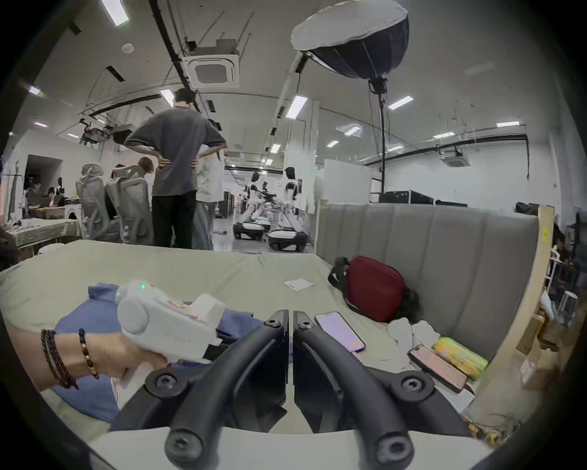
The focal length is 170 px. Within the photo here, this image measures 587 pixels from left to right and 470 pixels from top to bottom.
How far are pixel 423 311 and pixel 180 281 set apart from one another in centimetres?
81.6

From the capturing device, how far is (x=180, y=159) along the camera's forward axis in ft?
2.979

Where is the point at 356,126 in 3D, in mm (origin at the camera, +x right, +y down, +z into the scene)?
(2668, -4611, 6133)

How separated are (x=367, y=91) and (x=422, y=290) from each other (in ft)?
21.008

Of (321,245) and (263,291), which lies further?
(321,245)

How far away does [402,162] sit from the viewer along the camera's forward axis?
602.1 centimetres

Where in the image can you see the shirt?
(92, 322)

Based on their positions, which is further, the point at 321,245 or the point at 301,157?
the point at 301,157

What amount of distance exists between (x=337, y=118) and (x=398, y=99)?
2.602 metres

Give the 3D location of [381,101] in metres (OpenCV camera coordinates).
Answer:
(0.736, -1.124, 1.052)

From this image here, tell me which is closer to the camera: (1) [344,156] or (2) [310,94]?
(2) [310,94]

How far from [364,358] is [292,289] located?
37.1 centimetres

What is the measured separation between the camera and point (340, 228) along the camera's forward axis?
2.870 feet

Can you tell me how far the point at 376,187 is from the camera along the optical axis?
675.8cm

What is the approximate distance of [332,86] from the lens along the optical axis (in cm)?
422.1

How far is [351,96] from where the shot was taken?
451.3cm

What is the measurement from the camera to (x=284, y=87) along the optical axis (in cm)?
362.2

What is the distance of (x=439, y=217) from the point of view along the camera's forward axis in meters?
0.368
